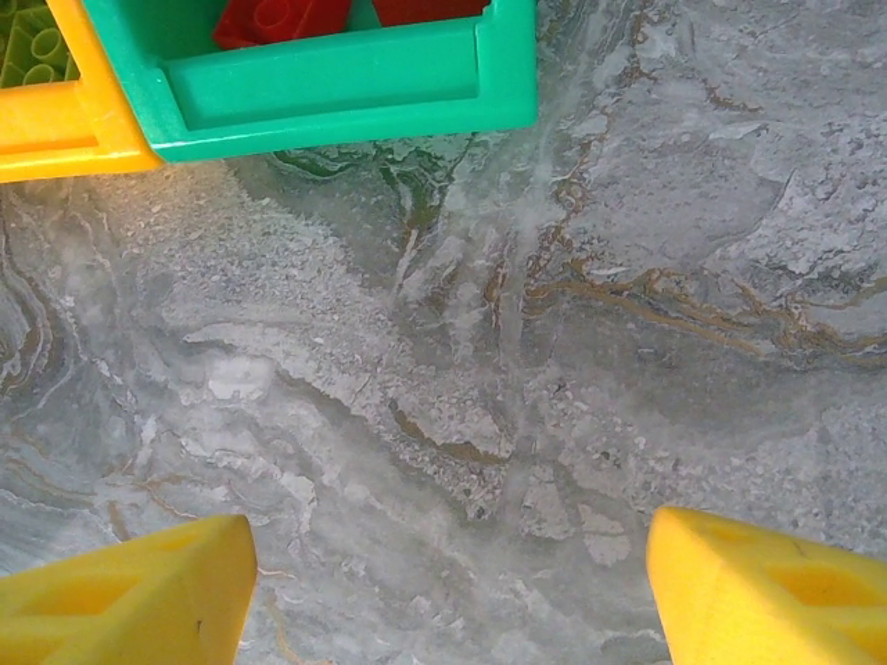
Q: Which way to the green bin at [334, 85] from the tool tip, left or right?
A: left
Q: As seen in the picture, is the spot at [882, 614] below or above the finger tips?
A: below
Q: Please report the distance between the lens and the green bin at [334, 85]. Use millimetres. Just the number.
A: 153
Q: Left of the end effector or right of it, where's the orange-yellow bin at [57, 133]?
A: left
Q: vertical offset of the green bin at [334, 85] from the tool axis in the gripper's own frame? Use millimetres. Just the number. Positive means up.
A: 70
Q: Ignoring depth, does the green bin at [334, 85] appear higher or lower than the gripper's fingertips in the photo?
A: higher
